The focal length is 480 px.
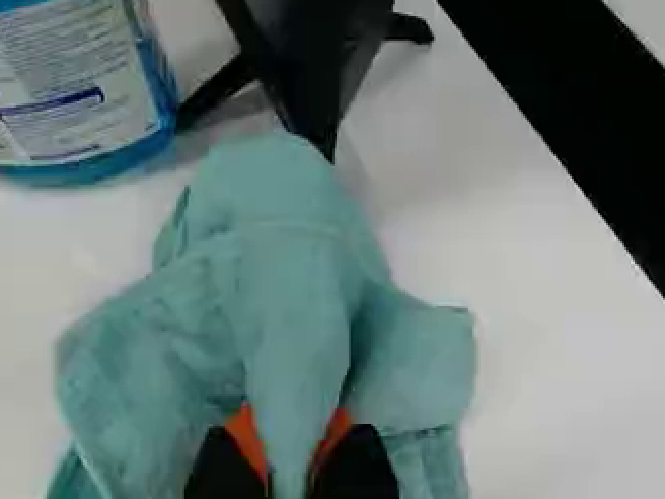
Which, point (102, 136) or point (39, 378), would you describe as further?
point (102, 136)

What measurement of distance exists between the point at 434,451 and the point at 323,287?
0.087m

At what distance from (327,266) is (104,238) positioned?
131 mm

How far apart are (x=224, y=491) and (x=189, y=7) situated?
289 millimetres

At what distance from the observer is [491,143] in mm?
280

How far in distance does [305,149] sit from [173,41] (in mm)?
158

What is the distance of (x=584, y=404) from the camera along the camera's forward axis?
217mm

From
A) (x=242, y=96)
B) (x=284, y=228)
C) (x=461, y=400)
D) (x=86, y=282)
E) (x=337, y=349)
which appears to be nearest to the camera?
(x=337, y=349)

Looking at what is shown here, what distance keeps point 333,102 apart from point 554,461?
17.3 centimetres

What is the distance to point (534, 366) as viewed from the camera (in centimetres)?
22.3

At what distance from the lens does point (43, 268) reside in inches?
8.96

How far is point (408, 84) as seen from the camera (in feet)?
0.964

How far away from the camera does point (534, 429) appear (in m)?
0.210

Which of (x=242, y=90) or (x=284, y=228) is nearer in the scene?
(x=284, y=228)

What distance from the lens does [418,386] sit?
190mm

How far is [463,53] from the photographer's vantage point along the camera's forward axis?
1.006 feet

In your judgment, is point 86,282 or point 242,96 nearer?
point 86,282

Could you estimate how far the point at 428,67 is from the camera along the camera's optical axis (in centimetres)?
30.0

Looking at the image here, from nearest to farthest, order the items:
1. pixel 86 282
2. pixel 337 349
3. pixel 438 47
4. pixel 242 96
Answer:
pixel 337 349 → pixel 86 282 → pixel 242 96 → pixel 438 47

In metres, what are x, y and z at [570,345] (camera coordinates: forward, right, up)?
(0.229, 0.110, -0.045)

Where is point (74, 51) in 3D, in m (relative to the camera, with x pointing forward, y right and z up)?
(0.189, -0.098, 0.074)

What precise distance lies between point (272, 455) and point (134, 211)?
166 mm

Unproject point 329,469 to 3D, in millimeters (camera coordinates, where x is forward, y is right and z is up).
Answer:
(120, -1, -58)
